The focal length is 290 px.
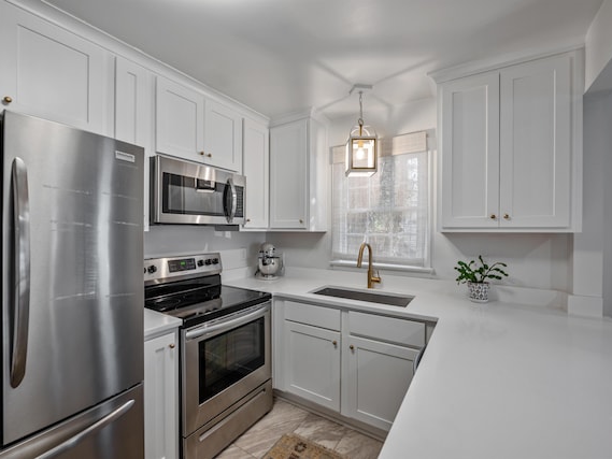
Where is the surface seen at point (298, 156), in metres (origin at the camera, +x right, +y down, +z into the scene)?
(-0.07, -0.65, 2.60)

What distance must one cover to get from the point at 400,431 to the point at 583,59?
208 centimetres

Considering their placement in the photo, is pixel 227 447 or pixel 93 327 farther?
pixel 227 447

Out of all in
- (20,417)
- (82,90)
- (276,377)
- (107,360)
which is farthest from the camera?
(276,377)

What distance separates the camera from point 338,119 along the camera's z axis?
9.05 ft

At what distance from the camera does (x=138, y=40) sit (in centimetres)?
156

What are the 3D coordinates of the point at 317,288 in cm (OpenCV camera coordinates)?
(10, 50, 245)

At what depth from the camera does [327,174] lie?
2778 mm

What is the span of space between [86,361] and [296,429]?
4.90ft

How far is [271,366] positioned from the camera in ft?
7.32

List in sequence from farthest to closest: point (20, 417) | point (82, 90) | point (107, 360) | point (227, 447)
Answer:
point (227, 447), point (82, 90), point (107, 360), point (20, 417)

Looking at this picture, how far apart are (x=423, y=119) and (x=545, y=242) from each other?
4.00ft

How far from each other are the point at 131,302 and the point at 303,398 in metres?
1.52

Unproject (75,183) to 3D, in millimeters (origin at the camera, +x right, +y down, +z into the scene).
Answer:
(-858, -172, 1060)

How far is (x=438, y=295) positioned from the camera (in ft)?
7.13

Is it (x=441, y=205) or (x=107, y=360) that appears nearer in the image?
(x=107, y=360)

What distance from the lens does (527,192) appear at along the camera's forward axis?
1.72 m

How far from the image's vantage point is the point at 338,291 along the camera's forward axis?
2519 millimetres

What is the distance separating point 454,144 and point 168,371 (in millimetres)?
2157

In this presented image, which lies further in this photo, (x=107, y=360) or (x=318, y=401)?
(x=318, y=401)

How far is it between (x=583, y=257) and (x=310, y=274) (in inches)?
76.1

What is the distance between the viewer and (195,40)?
1.57m

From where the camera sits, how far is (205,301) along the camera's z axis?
197 cm
